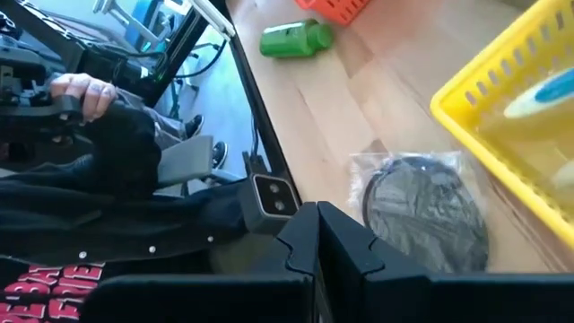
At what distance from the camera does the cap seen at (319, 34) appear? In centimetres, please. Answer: 29.5
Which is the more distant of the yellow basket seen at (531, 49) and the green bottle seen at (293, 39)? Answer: green bottle
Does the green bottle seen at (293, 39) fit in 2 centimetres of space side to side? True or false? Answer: False
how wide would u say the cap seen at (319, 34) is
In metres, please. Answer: 0.026
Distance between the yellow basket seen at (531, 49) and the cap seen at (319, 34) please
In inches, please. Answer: 7.5
